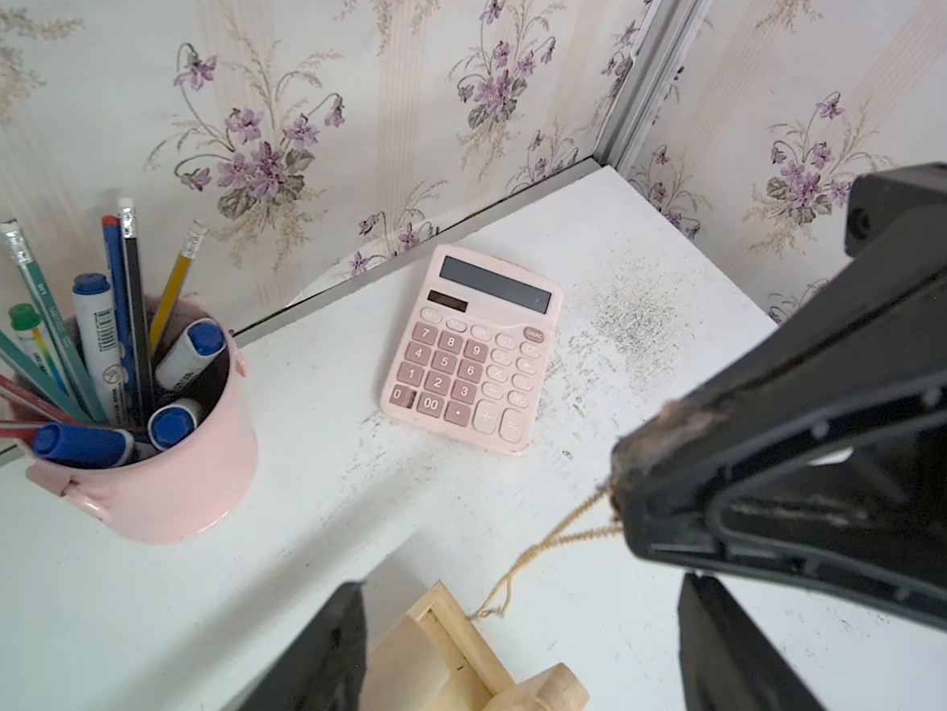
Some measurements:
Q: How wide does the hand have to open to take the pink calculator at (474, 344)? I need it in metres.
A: about 0.117 m
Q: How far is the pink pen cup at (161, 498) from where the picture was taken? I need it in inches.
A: about 11.0 in
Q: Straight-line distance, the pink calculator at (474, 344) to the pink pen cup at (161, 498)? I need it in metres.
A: about 0.226 m
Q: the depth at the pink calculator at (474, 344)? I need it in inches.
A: about 17.4 in
